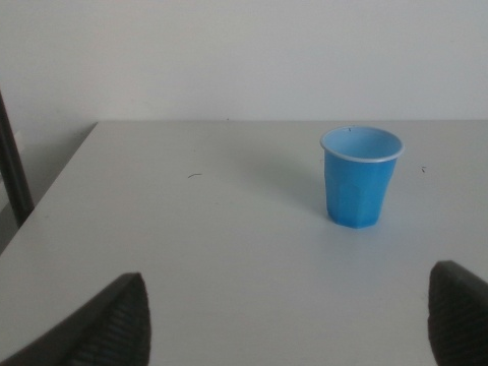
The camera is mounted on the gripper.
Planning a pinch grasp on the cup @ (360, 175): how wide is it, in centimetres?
My estimate is 5.7 cm.

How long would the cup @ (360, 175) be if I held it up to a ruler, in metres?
close to 0.093 m

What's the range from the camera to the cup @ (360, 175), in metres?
I'd say 0.379 m.

